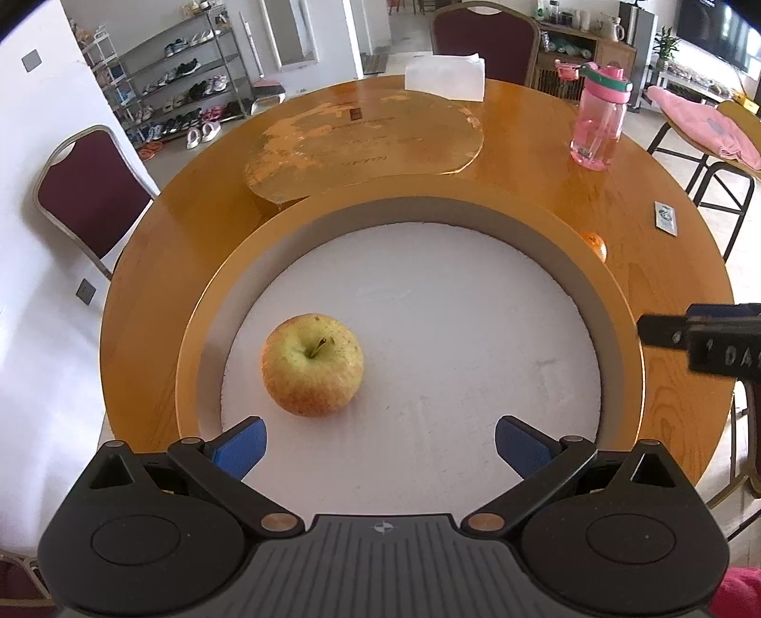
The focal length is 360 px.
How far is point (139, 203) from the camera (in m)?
1.085
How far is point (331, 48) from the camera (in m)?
2.263
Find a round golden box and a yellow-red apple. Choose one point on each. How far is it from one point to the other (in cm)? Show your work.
Round golden box: at (476, 200), depth ≈ 32.6 cm
Yellow-red apple: at (312, 365), depth ≈ 23.7 cm
Difference in the image plane ≈ 20.6 cm
Depth difference = 32.6 − 23.7 = 8.9 cm
Distance = √(difference in the image plane² + depth difference²) = √(20.6² + 8.9²) = 22.4 cm
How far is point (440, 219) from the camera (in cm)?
35.9
